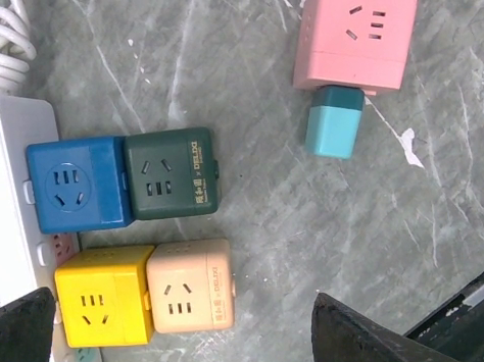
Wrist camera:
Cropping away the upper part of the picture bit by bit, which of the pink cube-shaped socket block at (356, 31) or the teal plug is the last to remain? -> the teal plug
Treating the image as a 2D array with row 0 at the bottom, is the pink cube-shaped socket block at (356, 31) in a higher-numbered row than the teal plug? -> yes
